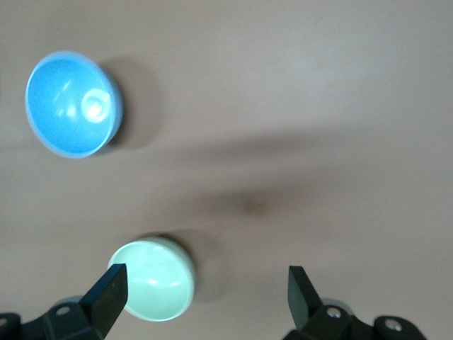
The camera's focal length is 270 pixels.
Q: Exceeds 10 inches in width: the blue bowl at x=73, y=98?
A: No
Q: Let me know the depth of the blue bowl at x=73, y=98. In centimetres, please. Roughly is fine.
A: 40 centimetres
